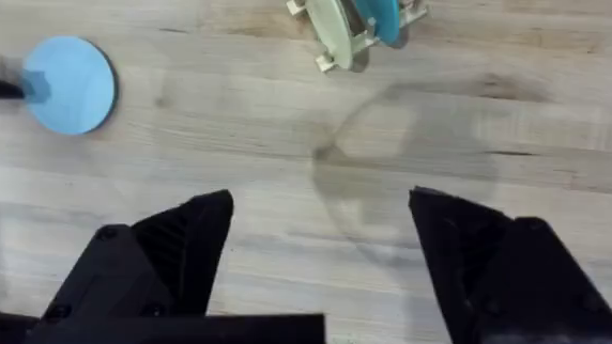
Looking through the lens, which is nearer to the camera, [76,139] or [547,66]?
[547,66]

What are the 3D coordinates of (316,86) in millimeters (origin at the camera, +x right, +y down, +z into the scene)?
(12, -98, 443)

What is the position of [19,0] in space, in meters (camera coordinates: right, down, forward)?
(-0.340, -0.205, 0.474)

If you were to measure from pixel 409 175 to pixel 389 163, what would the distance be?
0.03m

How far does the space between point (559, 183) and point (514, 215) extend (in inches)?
2.30

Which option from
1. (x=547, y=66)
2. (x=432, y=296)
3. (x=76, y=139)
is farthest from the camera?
(x=76, y=139)

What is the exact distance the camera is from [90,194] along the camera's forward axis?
495 mm

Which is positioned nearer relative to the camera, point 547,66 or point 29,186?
point 547,66

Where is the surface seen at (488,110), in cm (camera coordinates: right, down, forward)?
(20.0, -6.8, 42.2)

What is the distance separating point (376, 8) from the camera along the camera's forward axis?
351 millimetres

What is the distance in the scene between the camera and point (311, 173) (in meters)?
0.46

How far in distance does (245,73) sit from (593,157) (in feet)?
1.30

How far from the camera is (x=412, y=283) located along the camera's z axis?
45.7cm

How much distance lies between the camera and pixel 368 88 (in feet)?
1.43

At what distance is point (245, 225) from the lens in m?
0.47

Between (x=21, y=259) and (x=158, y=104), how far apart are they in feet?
0.91

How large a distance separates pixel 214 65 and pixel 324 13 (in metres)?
0.15

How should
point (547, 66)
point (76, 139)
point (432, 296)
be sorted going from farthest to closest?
point (76, 139), point (432, 296), point (547, 66)

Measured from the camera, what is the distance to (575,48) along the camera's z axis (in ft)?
1.32

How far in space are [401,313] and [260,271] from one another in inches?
6.94

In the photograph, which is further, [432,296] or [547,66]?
[432,296]

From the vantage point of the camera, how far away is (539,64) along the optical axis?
0.41m

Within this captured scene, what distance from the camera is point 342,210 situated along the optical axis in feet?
1.50
